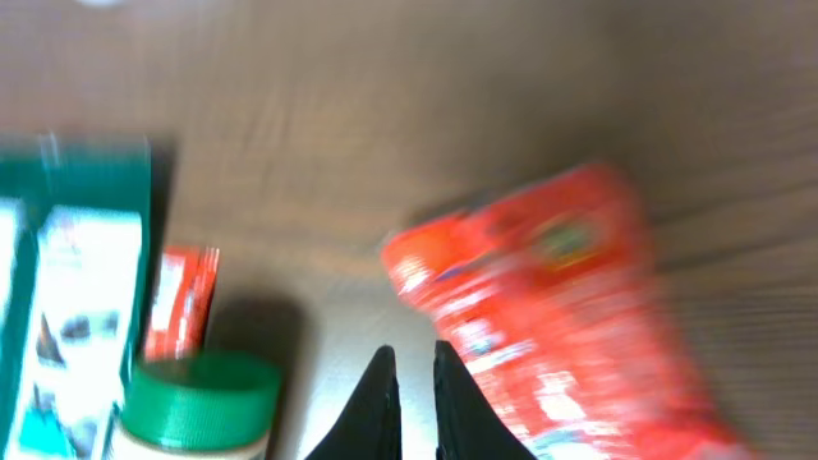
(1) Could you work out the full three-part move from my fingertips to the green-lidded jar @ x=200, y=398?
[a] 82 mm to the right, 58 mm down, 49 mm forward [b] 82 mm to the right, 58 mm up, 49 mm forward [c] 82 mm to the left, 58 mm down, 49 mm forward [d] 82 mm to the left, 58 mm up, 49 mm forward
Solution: c
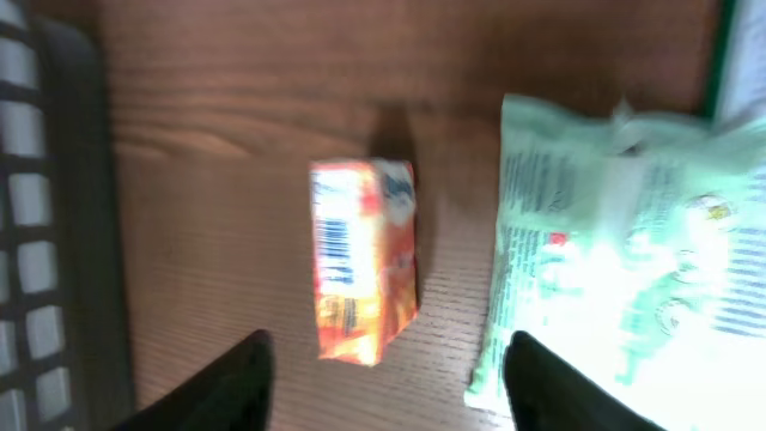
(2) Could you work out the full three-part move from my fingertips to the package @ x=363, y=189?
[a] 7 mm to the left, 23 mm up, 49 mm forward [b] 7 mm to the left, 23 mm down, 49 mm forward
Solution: a
